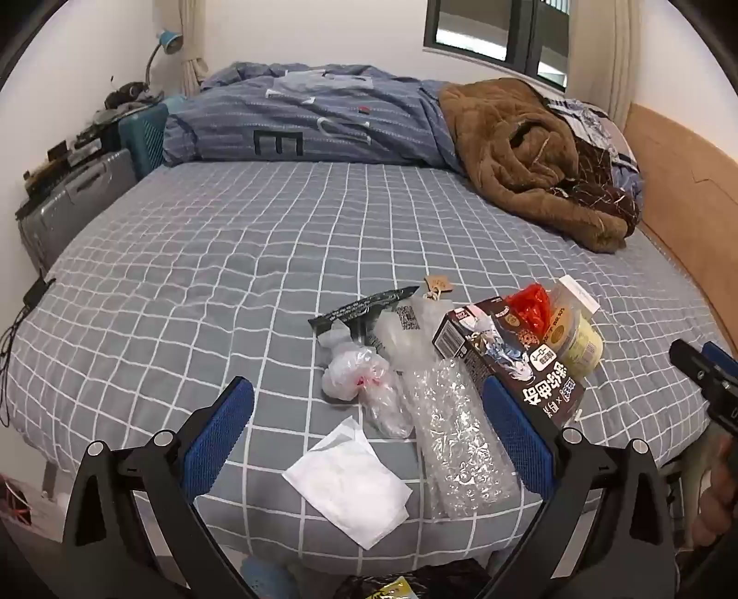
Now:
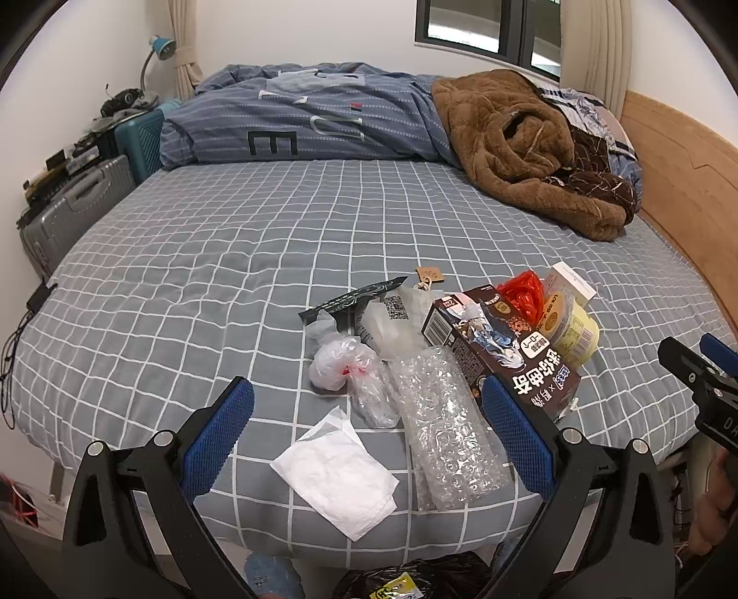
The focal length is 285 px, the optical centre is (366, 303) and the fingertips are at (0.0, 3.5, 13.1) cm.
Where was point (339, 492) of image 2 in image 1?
[353, 501]
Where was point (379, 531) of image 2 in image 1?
[391, 539]
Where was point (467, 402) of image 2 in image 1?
[479, 414]
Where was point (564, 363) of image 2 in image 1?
[570, 375]
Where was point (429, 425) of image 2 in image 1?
[443, 436]
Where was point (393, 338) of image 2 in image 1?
[405, 349]
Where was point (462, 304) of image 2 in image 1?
[474, 316]
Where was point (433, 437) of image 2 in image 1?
[447, 448]
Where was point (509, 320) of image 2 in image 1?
[519, 333]
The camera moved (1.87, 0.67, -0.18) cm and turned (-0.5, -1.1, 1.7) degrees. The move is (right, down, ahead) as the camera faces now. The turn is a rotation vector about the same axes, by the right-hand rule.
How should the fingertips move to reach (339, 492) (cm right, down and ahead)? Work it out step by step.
Match in image 1: (353, 501)
Lens distortion: too large to triangulate
Depth by eye ≈ 19.0 cm
Right of the camera ≈ -2.1 cm
Down from the camera ≈ 15.1 cm
From the fingertips = (right, down, depth) - fingertips = (-2.1, 15.1, 19.0) - (0.0, 3.5, 13.1) = (-2.1, 11.6, 5.9) cm
Between the fingers? no
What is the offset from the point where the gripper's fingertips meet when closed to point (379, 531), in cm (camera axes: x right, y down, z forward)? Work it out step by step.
Match in image 1: (391, 539)
Lens distortion: too large to triangulate
Depth by eye ≈ 17.5 cm
Right of the camera ≈ 1.1 cm
Down from the camera ≈ 18.5 cm
From the fingertips = (right, down, depth) - fingertips = (1.1, 18.5, 17.5) - (0.0, 3.5, 13.1) = (1.1, 15.0, 4.4) cm
Between the fingers? no
